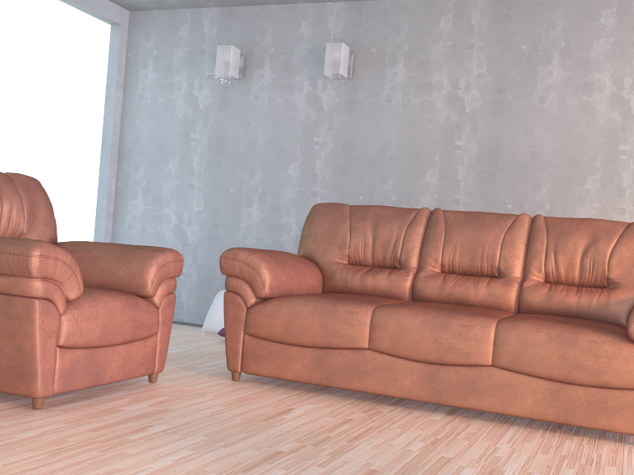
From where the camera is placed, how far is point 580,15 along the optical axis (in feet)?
15.2

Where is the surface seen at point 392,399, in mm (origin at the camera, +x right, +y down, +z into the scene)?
(356, 767, 3415)

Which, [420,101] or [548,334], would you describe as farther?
[420,101]

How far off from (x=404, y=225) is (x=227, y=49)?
2269mm

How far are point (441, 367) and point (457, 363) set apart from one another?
3.0 inches

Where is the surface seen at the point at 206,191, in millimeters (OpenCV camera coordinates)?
(-850, -353, 5696)

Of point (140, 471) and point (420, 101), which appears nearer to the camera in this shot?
point (140, 471)

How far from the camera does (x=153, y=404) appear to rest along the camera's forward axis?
2.94 meters

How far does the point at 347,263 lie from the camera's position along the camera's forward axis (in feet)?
13.5

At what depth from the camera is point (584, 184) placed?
4565mm

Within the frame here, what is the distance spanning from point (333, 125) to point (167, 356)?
2.10m

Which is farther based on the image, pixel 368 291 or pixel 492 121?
pixel 492 121

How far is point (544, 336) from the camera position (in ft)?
9.66

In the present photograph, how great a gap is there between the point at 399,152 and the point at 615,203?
1473mm

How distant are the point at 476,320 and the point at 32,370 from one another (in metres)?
1.77

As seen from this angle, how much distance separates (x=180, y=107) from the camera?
19.1 feet

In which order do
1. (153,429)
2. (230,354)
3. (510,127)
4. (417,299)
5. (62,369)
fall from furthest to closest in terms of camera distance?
(510,127)
(417,299)
(230,354)
(62,369)
(153,429)

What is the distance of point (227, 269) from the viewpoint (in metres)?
3.57

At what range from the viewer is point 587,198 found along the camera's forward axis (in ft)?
14.9

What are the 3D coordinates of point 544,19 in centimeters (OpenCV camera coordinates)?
(148, -142, 472)

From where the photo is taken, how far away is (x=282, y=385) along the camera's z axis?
354 cm

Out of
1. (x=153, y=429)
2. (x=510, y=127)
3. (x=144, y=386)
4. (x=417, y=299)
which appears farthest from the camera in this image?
(x=510, y=127)

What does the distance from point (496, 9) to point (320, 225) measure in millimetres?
1979
